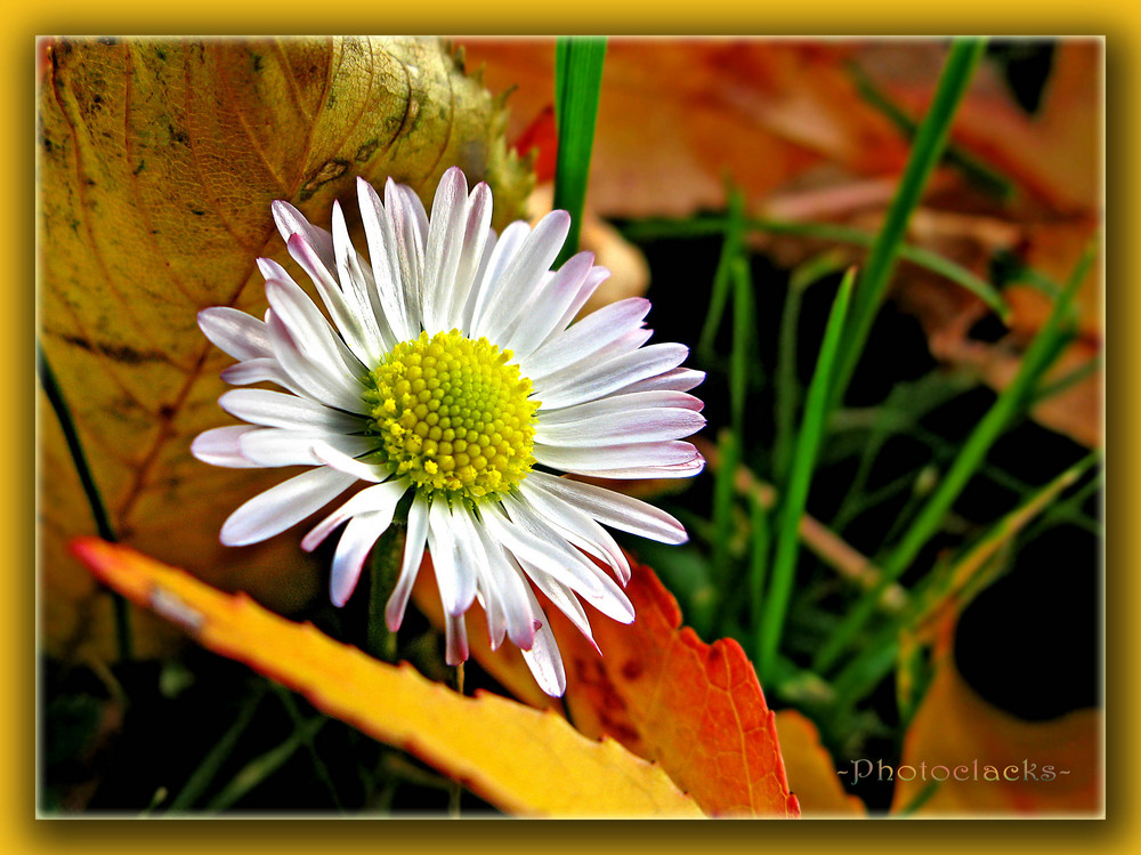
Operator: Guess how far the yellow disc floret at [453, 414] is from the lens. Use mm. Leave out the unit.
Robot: 57
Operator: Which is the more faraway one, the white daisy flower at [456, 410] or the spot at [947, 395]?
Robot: spot at [947, 395]
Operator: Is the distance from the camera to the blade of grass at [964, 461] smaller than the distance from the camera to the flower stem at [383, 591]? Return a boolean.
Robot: False
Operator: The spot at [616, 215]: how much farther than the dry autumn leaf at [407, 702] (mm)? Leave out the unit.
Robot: 38
